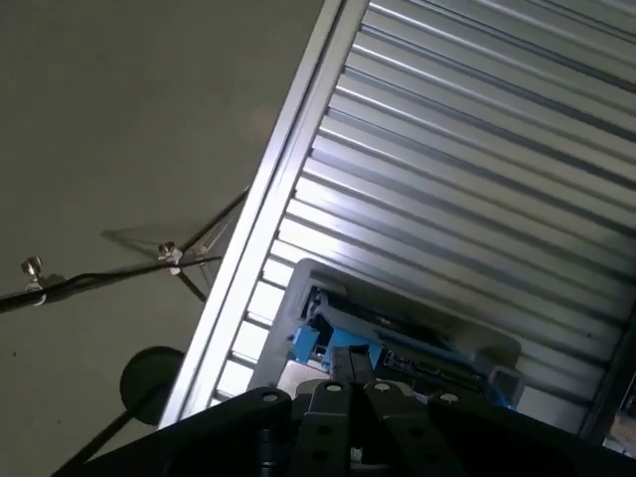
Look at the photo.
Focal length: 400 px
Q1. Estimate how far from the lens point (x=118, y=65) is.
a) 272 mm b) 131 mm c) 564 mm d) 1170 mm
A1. d

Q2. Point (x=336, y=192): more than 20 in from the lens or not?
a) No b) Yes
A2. a

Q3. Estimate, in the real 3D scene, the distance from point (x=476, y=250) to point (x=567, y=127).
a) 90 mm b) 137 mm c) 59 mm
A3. b

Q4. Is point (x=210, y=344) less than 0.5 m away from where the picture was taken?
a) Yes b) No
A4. a

